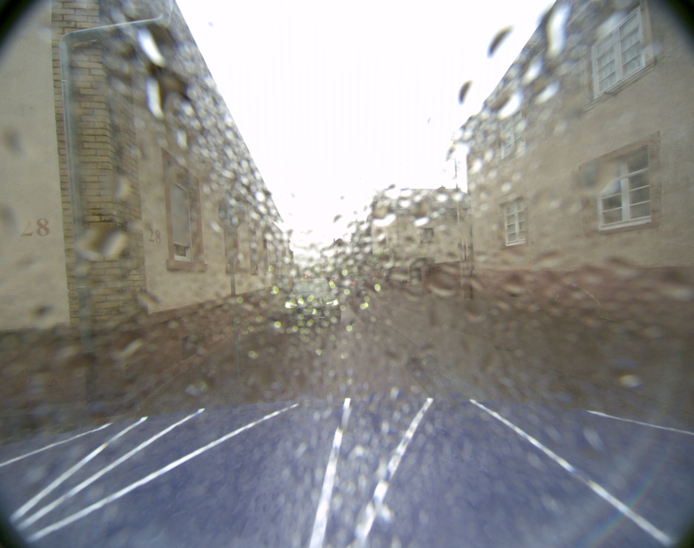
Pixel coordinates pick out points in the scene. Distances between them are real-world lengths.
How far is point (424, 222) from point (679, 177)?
1704cm

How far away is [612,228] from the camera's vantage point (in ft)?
18.8

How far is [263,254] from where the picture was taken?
12.4m

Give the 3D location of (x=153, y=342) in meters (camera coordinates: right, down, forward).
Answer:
(-2.92, 0.98, 3.65)

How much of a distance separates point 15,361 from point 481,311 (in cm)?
1012

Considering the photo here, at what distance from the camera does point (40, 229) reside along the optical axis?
2.81m

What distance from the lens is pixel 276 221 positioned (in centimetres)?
1413

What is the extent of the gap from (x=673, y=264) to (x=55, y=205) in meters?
9.34

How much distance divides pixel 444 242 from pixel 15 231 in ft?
73.2

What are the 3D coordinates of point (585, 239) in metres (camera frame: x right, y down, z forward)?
(5.65, -0.89, 5.82)

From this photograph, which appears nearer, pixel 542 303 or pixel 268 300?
pixel 542 303

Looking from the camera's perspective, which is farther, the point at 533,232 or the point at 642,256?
the point at 533,232

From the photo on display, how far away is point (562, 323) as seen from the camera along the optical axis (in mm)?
6243

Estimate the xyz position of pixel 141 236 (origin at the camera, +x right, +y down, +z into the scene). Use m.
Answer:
(-3.05, -0.59, 3.59)

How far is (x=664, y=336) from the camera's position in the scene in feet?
14.8

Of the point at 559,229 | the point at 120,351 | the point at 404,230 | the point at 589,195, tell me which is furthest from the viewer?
the point at 404,230

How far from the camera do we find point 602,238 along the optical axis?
542 centimetres

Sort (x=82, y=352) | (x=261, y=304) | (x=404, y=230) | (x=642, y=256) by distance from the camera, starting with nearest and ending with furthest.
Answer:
(x=82, y=352) → (x=642, y=256) → (x=261, y=304) → (x=404, y=230)

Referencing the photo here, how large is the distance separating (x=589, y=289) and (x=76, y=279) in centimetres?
924

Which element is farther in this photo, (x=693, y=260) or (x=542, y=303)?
(x=542, y=303)

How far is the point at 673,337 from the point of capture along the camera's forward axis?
14.5 feet

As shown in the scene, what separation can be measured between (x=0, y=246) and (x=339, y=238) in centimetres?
6903

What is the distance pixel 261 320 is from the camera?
9487 mm
